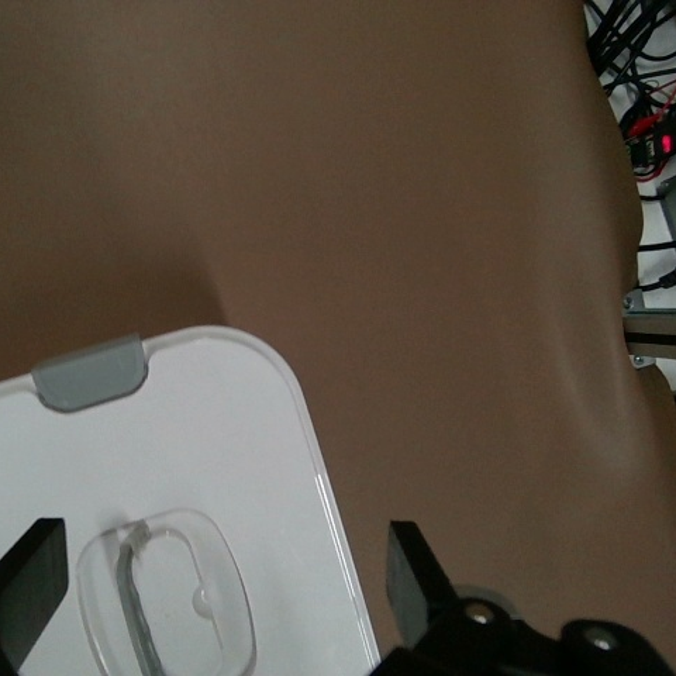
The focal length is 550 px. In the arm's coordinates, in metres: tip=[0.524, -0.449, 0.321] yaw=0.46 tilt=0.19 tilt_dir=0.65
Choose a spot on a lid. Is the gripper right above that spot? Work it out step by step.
Lid: at (169, 447)
Spot straight below the gripper: (193, 433)
Error right in the picture ≈ -0.015 m
Error up in the picture ≈ -0.007 m
Picture right, in the arm's axes = (cos(yaw), sin(yaw)) = (cos(0.46), sin(0.46)) = (0.896, 0.444)
Picture up, in the arm's axes = (-sin(yaw), cos(yaw)) = (-0.444, 0.896)
Move = error right × picture right + error up × picture up = -0.015 × (0.896, 0.444) + (-0.007) × (-0.444, 0.896) = (-0.010, -0.013) m
Target = tip + move = (0.524, -0.449) + (-0.010, -0.013) = (0.514, -0.462) m
Distance to move = √((-0.010)² + (-0.013)²) = 0.016 m
Lined up (within 0.02 m)? 0.016 < 0.02, so yes
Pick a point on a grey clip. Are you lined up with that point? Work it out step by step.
Grey clip: at (76, 380)
Spot straight below the gripper: (193, 433)
Error right in the picture ≈ -0.066 m
Error up in the picture ≈ 0.036 m
Picture right, in the arm's axes = (cos(yaw), sin(yaw)) = (cos(0.46), sin(0.46)) = (0.896, 0.444)
Picture up, in the arm's axes = (-sin(yaw), cos(yaw)) = (-0.444, 0.896)
Move = error right × picture right + error up × picture up = -0.066 × (0.896, 0.444) + 0.036 × (-0.444, 0.896) = (-0.075, 0.003) m
Target = tip + move = (0.524, -0.449) + (-0.075, 0.003) = (0.449, -0.446) m
Distance to move = √((-0.075)² + 0.003²) = 0.075 m
Lined up (within 0.02 m)? 0.075 ≥ 0.02, so no
